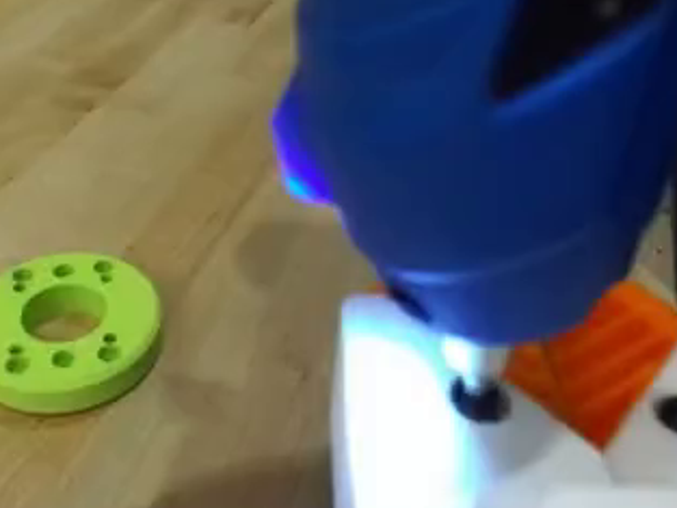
**Question:** Tell me: the surface at 251,370 or the surface at 200,245, which is nearer the camera?
**Answer:** surface at 251,370

**Question:** Tell me how far into the scene the surface at 288,245 sits, measured from the camera. Measure in cm. Leave out the unit.
**Answer:** 44.1

**Question:** How far back from the lens is the surface at 171,115 in cm? Leave out the unit.
**Answer:** 53.4

**Question:** Tell me the distance between the camera and the surface at 24,195. Measure in cm. Leave out the unit.
**Answer:** 45.3

**Question:** Work out whether the surface at 206,338 or the surface at 115,186 is the more distant one.
**Answer:** surface at 115,186

